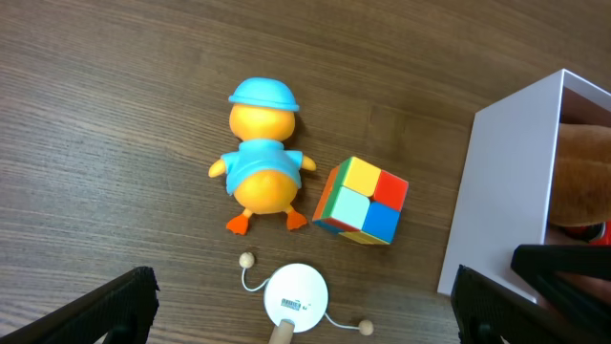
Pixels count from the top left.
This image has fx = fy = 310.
Question: If the image's left-right axis were reversed, which side of the plush would the colour cube at column 359, row 206 be on: right or left?
Answer: right

Question: Which way would a fan aimed from the plush at the colour cube at column 359, row 206 push the air, right or left as seen by the camera?
Answer: left

